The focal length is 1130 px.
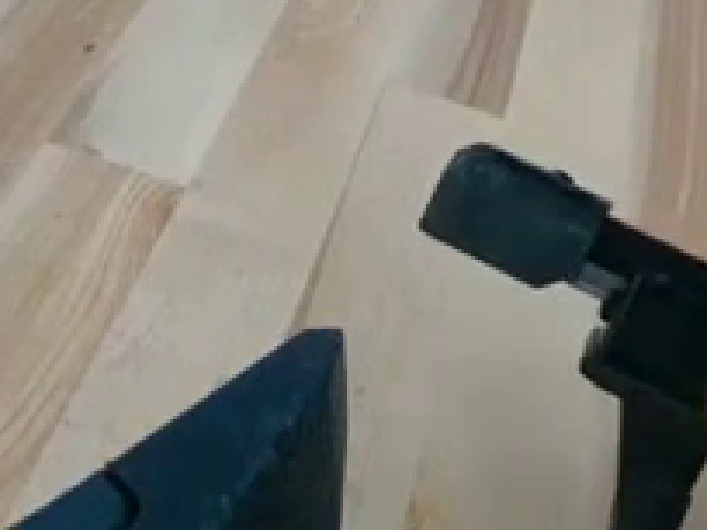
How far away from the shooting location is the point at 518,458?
0.985 feet

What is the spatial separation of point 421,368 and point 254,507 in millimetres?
242

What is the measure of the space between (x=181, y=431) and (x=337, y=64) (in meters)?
0.320

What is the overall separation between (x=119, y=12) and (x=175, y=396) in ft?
0.512

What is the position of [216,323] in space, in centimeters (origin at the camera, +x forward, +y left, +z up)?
(31.1, 3.6, -1.5)

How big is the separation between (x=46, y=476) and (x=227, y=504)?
0.214m

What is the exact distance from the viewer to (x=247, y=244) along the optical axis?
0.331 m

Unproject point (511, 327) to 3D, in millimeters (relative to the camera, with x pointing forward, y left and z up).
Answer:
(330, -47, -18)

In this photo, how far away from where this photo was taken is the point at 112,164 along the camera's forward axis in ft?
1.118

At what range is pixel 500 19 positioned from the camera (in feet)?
1.415

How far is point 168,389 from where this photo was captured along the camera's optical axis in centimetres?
29.4

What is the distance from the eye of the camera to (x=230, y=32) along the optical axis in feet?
1.289

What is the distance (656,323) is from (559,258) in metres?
0.023

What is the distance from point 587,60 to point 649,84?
26 mm

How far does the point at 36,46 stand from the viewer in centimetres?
36.9

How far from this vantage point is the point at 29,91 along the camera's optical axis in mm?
354

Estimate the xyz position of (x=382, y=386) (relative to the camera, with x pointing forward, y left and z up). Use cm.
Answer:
(30.7, -0.9, -3.2)

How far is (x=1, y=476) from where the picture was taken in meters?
0.271
